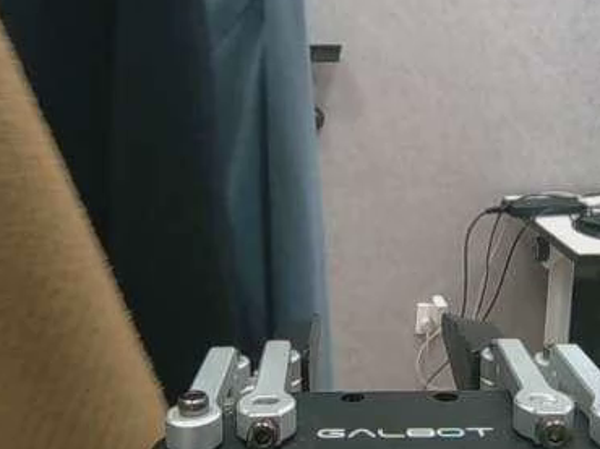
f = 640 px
need distance the point at [446, 261] to the point at [495, 226]
Answer in m. Digits only.
Answer:
0.16
What's the camera depth reading for the point at [446, 261]? Answer in m. Digits only.
Answer:
1.73
What is the distance between the point at [522, 72] and the point at [532, 294], measured point to point? Answer in m. Digits only.
Answer:
0.61
Is the point at [532, 294] less than 0.9 metres away from where the picture was taken? (Y/N)
Answer:
N.
Distance from the point at [454, 172] to the point at [493, 23]? Answer in m. Digits only.
Answer:
0.40
Camera distance of the point at [522, 72]? Answer in m. Digits only.
Answer:
1.59
Where along the depth axis is the point at [495, 226], counting from the camera? Answer in m. Digits only.
Answer:
1.69
distance from camera to the point at [493, 23]? Answer in m. Digits only.
Answer:
1.57
